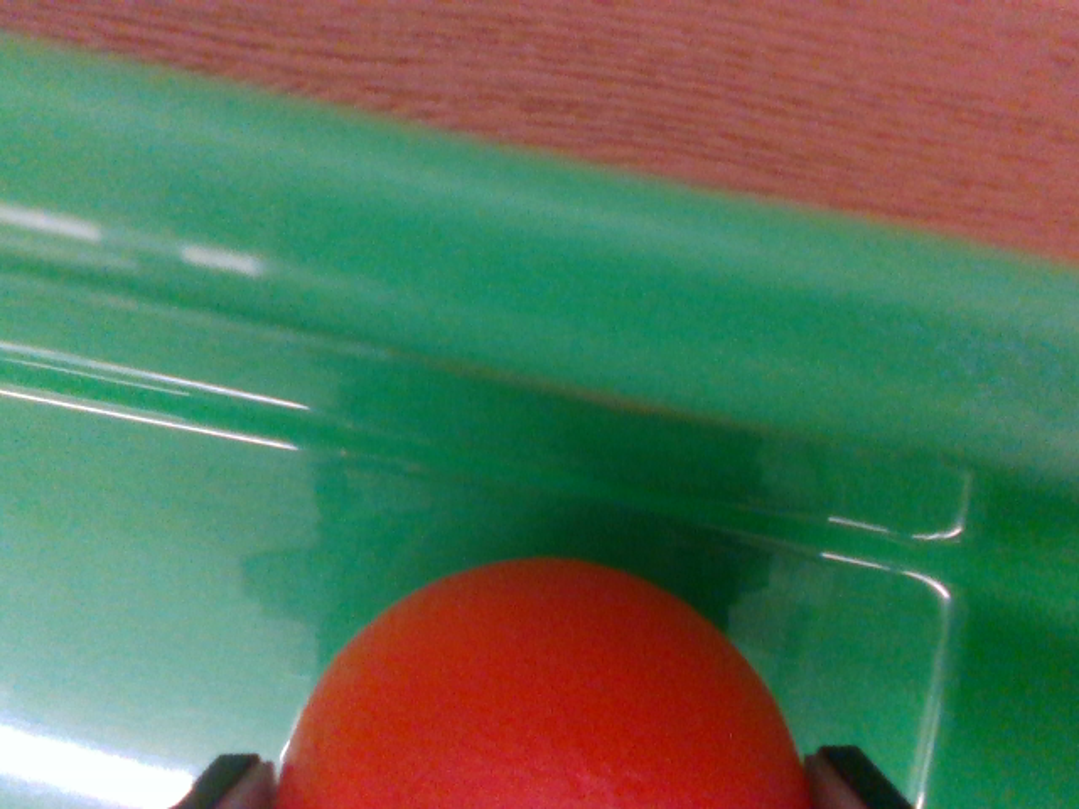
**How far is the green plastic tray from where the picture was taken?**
Roughly 174 mm.

